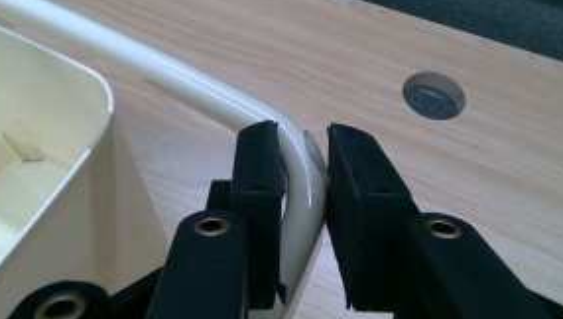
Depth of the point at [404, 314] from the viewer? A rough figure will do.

Measured from the camera, the point at [404, 314] is 0.08 metres away.

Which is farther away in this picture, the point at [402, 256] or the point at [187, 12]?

When the point at [402, 256] and the point at [187, 12] are compared by camera distance, the farther is the point at [187, 12].

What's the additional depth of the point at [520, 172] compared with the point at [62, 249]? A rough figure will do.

Relative to the point at [62, 249], the point at [520, 172] is further back by 0.16 metres.

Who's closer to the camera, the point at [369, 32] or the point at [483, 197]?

Between the point at [369, 32] and the point at [483, 197], the lens is nearest to the point at [483, 197].

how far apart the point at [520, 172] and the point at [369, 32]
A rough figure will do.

The estimated distance from the point at [369, 32] to the point at [520, 172] is 0.17 metres.

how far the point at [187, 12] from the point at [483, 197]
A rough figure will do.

The distance separating the point at [187, 12] and the point at [483, 197] is roughly 0.30 metres.

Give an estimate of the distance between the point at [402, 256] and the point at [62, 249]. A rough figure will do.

Measured point to point, the point at [402, 256] and the point at [62, 249] are 0.13 metres apart.

